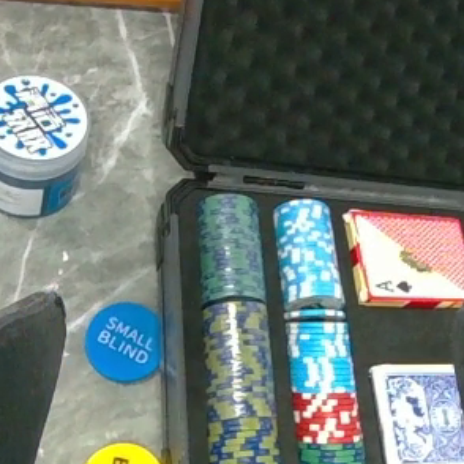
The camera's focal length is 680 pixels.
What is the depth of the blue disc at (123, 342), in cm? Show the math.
Physical span ≈ 5.0 cm
Opposite edges: (123, 302), (123, 382)
Span in the image = 382 − 302 = 80 px
Depth = focal length × physical span ÷ span in the image = 680 × 5.0 ÷ 80 = 42.5 cm
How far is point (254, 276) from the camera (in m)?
0.41
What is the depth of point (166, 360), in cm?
40.1
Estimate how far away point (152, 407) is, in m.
0.42
